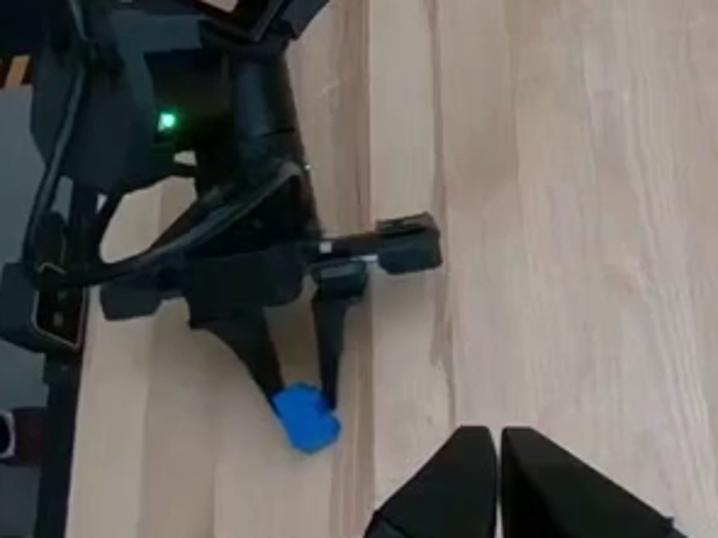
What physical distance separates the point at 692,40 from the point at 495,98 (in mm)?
132

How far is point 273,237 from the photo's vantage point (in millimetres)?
377

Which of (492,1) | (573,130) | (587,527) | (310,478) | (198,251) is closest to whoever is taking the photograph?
(587,527)

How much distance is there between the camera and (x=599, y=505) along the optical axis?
3.00 inches

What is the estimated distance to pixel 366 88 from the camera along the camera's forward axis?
0.535 m

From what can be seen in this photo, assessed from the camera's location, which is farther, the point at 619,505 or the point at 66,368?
the point at 66,368

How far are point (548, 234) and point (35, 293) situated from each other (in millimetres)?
303

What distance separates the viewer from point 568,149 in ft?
1.605

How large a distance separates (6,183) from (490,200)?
138.9 centimetres

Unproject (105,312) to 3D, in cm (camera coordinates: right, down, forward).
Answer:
(-13.1, 2.4, 42.5)

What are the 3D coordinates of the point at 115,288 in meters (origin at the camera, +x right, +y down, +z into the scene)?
(-0.124, 0.011, 0.419)

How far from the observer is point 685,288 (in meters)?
0.444

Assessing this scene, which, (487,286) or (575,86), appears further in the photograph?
(575,86)

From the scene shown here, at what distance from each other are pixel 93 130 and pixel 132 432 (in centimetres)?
21.0

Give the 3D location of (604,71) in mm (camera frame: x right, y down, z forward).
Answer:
(159, -127, 504)

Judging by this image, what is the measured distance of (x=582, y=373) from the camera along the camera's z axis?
17.25 inches

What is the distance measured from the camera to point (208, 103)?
356mm

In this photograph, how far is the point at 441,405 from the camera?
0.448 metres

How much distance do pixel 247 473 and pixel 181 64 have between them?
234 millimetres

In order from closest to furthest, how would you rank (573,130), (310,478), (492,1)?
(310,478)
(573,130)
(492,1)

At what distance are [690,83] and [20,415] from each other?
1306mm

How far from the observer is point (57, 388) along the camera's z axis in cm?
50.3

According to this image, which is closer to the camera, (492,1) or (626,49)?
(626,49)
